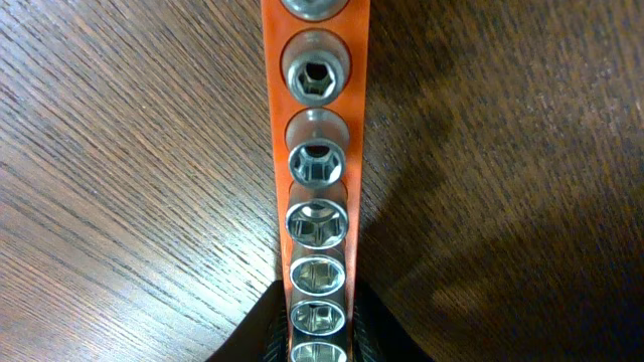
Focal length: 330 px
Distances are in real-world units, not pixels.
1. How far do you reckon point (514,278) is from point (404,339)?
50 mm
2. Point (464,151) is how far from point (143,244)?
89 mm
3. Of the two, point (514,278) and point (404,339), which one is farther back?
point (514,278)
4. What distance is point (464,151) from the camera at?
72 mm
5. Estimate how far from the lens point (143,244) is.
93 mm
6. From this vantage point, how far off is point (583,208)?
79 mm
7. If I'm looking through this camera, how far away is point (579,222)?
81 mm
